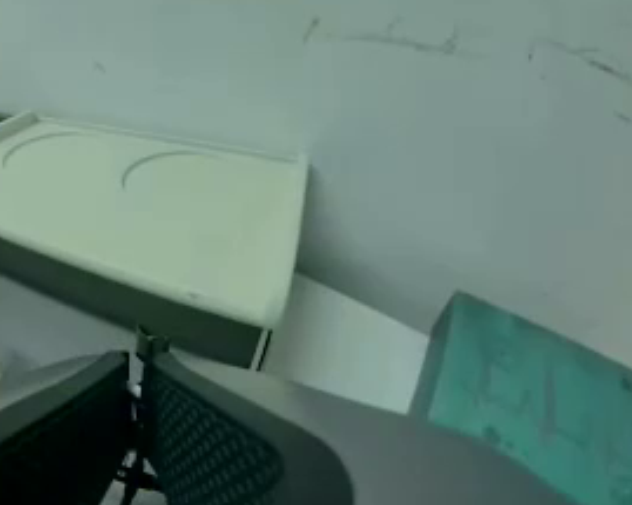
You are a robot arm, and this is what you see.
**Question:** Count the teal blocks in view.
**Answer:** one

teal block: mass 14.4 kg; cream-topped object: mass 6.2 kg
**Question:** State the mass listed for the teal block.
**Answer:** 14.4 kg

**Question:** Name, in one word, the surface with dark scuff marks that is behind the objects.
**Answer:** Wall

**Question:** Estimate the distance from the camera to the point at (400, 17). I need it in centimeters.
**Answer:** 18.8cm.

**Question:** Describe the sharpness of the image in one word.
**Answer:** Blurry

**Question:** In the actual world, the point at (167, 153) is how far from the point at (400, 17), in centimeters?
**Answer:** 17.0cm.

**Question:** I need to know which of the cream lid at (118, 205) and the point at (113, 76) is farther from the camera.
**Answer:** The point at (113, 76).

